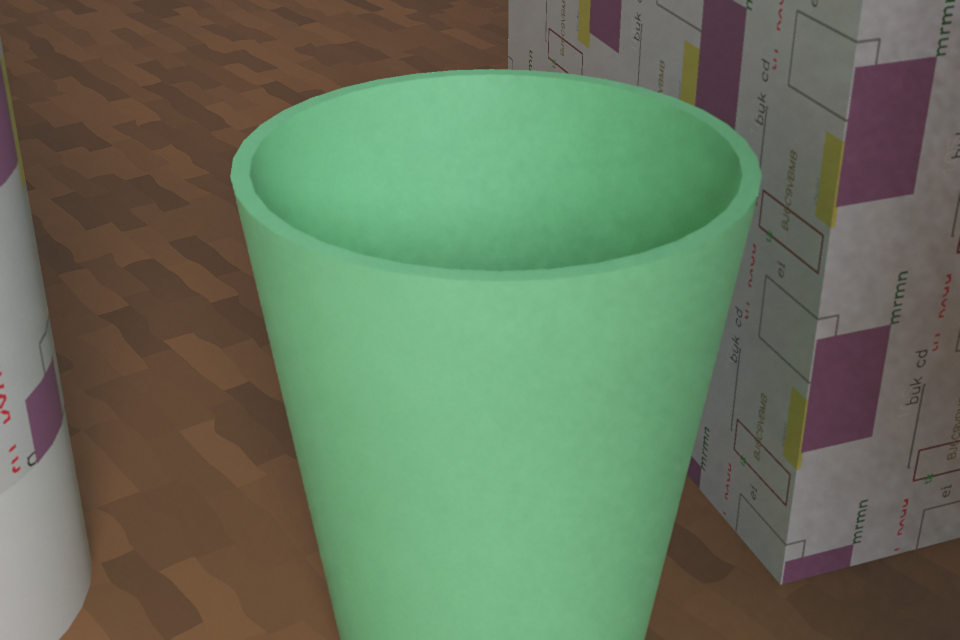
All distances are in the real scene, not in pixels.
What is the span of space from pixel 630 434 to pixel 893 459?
0.295ft

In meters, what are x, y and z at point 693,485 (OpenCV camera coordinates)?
(0.049, 0.038, 0.317)

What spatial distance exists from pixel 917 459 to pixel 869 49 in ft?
0.306

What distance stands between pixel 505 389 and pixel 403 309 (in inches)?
0.76

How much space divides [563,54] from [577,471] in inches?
6.26

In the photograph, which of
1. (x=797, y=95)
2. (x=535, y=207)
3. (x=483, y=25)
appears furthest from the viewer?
(x=483, y=25)

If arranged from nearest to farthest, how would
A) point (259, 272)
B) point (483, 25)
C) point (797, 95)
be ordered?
point (259, 272), point (797, 95), point (483, 25)

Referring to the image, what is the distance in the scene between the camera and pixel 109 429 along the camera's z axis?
0.336 metres

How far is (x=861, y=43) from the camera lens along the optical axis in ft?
0.752

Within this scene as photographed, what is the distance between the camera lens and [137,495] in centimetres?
31.3

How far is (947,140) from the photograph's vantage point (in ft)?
0.806

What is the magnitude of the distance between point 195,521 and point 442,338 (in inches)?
5.12

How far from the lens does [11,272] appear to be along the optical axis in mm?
240

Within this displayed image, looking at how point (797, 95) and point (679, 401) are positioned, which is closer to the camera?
point (679, 401)

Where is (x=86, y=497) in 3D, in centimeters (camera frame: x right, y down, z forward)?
(-8.9, 4.0, 31.3)

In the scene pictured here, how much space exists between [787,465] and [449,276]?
0.112m

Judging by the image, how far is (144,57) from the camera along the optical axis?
572mm

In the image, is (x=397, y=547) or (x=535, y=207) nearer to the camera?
(x=397, y=547)

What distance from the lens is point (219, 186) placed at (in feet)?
1.511

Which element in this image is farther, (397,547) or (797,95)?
(797,95)

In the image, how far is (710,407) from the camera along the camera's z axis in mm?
302

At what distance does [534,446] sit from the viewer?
0.208 m

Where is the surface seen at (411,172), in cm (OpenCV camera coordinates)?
(-1.3, -2.8, 26.4)
